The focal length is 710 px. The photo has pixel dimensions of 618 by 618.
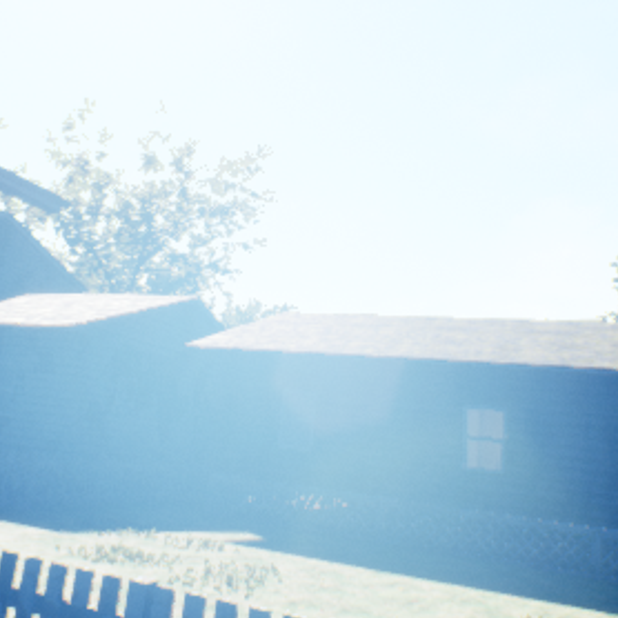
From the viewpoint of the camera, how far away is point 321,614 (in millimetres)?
9914

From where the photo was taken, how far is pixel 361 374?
1961 cm

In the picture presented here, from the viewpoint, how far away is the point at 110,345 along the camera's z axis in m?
21.5

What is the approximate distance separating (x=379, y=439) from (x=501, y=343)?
13.5ft

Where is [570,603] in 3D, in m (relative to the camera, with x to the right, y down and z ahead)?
(4.50, 5.03, 13.16)

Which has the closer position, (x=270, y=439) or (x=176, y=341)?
(x=270, y=439)

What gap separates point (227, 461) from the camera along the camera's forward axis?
2056 cm

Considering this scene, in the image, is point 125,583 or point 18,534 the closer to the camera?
point 125,583

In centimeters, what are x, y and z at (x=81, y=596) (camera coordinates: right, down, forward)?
(-133, 163, 423)

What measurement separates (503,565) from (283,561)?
19.5 feet

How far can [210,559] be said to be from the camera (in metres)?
13.1

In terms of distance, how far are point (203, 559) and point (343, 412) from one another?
23.9 feet

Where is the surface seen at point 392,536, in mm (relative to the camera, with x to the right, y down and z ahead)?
(2207, 6098, 20271)

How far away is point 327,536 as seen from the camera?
18507mm

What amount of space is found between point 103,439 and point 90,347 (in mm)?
2848

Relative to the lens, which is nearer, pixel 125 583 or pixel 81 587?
pixel 81 587

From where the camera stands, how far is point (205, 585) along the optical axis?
10799 mm

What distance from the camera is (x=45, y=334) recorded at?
20.8m

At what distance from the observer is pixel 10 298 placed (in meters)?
26.0

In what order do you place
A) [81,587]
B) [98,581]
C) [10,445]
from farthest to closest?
[10,445] → [98,581] → [81,587]

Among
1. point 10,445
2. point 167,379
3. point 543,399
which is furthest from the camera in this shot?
point 167,379

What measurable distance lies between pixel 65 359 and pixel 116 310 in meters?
2.32

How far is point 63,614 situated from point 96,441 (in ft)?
58.1
